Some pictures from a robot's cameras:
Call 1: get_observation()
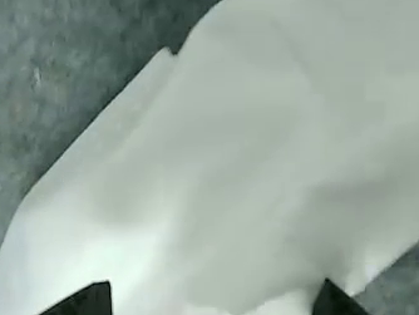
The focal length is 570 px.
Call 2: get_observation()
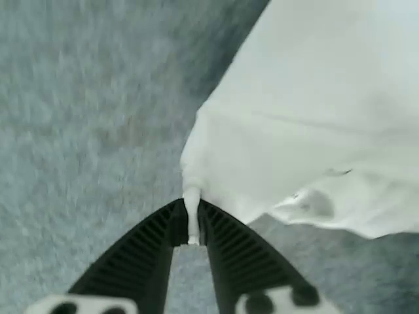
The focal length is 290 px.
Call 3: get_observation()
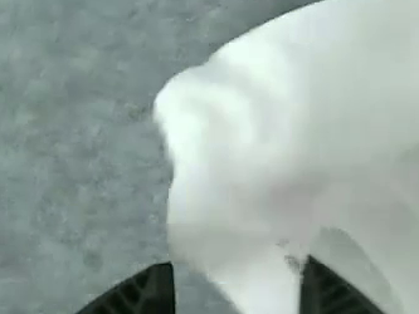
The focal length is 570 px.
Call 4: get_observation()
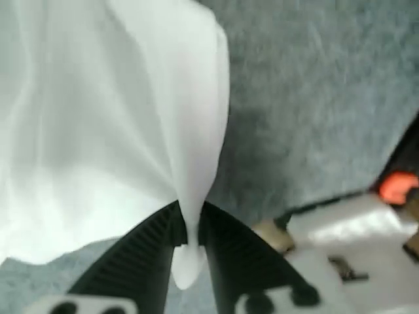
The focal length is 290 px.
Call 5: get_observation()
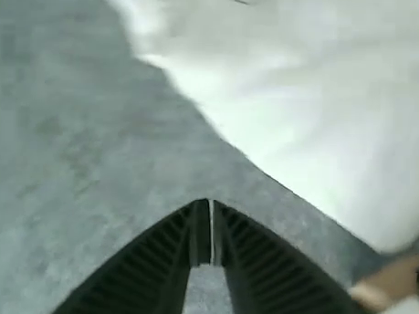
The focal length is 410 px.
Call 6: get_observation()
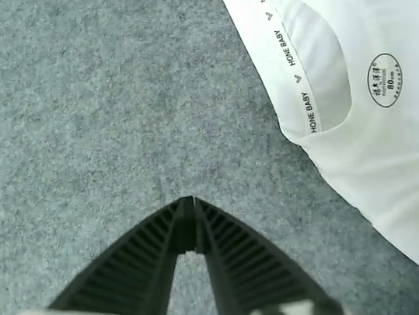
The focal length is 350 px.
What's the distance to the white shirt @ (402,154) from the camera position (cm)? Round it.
21
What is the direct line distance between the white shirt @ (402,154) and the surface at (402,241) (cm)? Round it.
5
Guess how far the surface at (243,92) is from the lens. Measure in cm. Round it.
24
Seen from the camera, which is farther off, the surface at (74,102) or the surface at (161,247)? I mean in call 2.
surface at (74,102)
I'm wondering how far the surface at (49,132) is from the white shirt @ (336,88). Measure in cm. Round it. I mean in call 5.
14
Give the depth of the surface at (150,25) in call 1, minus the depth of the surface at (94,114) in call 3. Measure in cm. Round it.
-4
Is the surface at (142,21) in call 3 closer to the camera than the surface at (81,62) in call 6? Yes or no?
yes
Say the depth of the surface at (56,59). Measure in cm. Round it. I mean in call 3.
23
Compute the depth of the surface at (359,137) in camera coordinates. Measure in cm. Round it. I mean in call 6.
22
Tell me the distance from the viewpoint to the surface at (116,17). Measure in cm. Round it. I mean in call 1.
18
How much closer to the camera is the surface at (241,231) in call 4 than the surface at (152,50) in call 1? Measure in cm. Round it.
5
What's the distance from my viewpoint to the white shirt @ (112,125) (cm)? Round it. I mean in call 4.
15
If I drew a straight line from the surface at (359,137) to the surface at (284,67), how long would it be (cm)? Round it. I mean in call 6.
7
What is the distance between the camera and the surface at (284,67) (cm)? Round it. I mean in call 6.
23
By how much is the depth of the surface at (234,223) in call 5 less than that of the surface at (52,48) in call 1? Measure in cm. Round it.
7
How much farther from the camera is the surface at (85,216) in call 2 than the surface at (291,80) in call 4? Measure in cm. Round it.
10
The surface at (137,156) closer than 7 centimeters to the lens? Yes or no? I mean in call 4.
no
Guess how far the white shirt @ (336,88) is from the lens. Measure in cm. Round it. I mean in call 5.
19
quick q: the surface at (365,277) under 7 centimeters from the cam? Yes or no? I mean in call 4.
no
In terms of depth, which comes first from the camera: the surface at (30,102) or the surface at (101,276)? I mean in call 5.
surface at (101,276)
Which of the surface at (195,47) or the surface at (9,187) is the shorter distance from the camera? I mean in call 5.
surface at (195,47)
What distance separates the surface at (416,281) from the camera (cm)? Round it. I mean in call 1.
17
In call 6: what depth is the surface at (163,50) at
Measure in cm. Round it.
26
